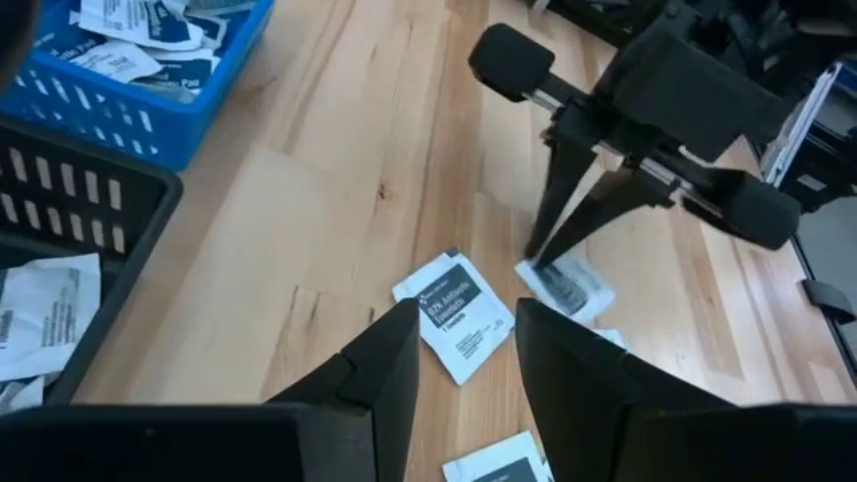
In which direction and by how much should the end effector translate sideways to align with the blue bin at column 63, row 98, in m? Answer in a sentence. The arm's lateral step to align the jaws with the blue bin at column 63, row 98 is 0.147 metres left.
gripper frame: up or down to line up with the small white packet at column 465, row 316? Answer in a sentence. In gripper coordinates, pointing straight at the small white packet at column 465, row 316 requires the gripper to move down.
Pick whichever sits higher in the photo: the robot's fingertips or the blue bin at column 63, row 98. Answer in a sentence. The blue bin at column 63, row 98 is higher in the photo.
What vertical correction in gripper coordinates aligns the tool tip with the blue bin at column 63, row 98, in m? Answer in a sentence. The gripper's vertical error to the blue bin at column 63, row 98, expressed in its own frame, is 0.052 metres up.
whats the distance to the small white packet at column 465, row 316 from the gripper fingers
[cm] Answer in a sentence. Distance from the claw tips to the small white packet at column 465, row 316 is estimated at 11.8 centimetres.
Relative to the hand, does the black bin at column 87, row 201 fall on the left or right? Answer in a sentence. Aligning the TCP with the black bin at column 87, row 201 requires a shift to the left.
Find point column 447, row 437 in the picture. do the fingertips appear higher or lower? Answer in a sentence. The fingertips are higher in the picture.
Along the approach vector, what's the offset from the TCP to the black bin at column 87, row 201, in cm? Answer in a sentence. Along where the gripper points, the separation between its tips and the black bin at column 87, row 201 is 4.6 centimetres.
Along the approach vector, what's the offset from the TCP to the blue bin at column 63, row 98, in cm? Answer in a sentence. For the fingertips to be even with the blue bin at column 63, row 98, the arm must advance 7.2 centimetres.
